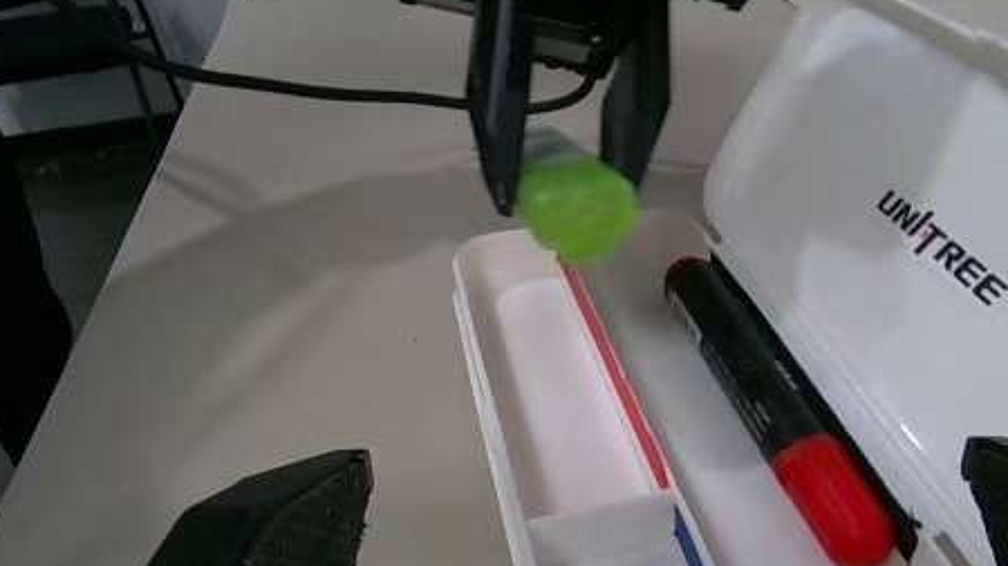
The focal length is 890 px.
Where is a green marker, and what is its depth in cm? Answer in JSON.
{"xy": [576, 204], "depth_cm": 22.9}
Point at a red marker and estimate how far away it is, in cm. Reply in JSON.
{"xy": [834, 497], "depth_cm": 20.6}
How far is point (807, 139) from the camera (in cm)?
27.1
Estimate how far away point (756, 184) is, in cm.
28.6
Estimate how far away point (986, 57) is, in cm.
21.2
